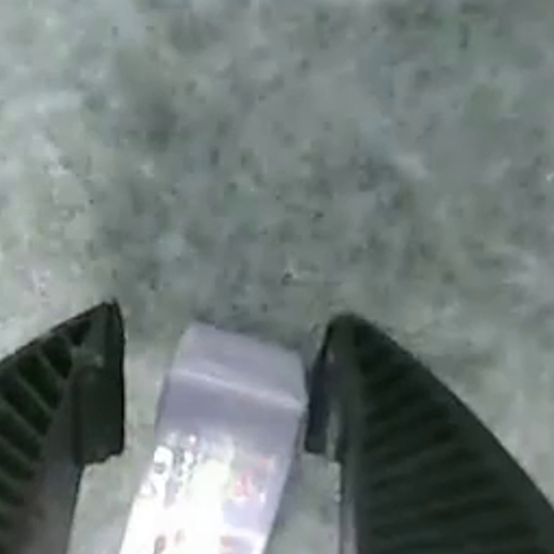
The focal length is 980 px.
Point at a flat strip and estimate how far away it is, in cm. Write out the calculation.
Pixel: (194, 529)
Edges: (132, 509), (266, 544)
Span in the image = sqrt((266 - 132)^2 + (544 - 509)^2) = 138 px
Real span: about 1.7 cm
Depth = focal length * real span / span in the image = 980 * 1.7 / 138 = 12.1 cm
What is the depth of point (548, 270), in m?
0.12
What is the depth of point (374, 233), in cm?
11.9
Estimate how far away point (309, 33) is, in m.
0.12
